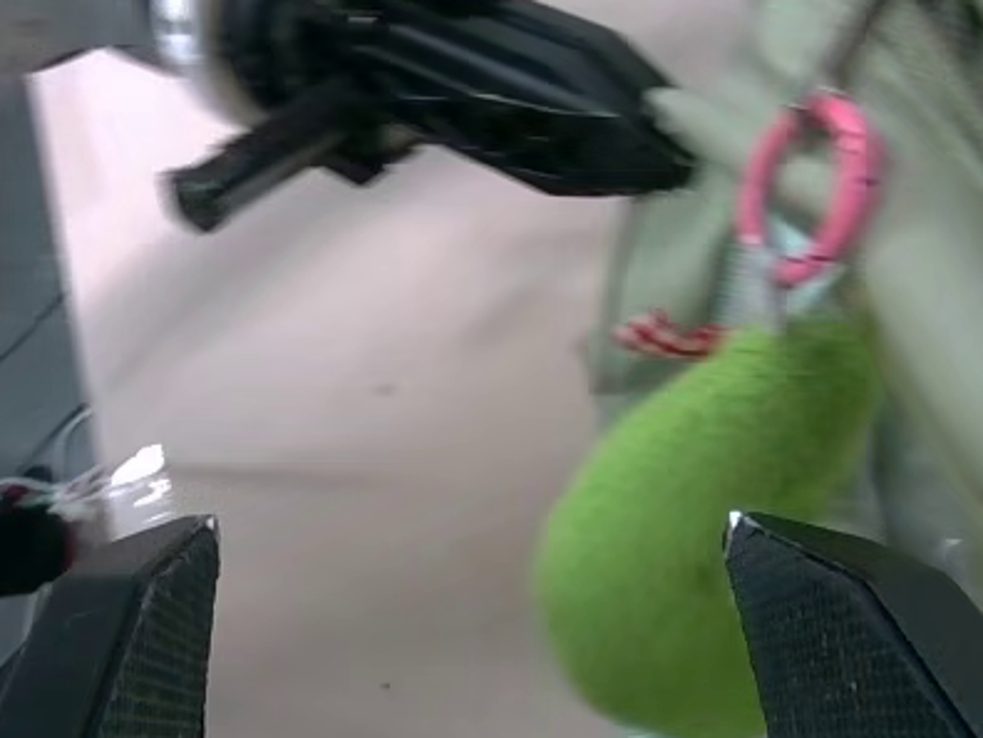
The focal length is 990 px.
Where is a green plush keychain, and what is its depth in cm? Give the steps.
Location: (763, 428)
Endpoints: (621, 722), (762, 329)
Size in pixels = sqrt((762 - 621)**2 + (722 - 329)**2) = 418 px
Actual size ~ 5.2 cm
Distance = focal length * actual size / size in pixels = 990 * 5.2 / 418 = 12.3 cm
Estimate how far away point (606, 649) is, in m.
0.121
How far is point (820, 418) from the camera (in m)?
0.117
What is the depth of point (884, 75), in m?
0.126
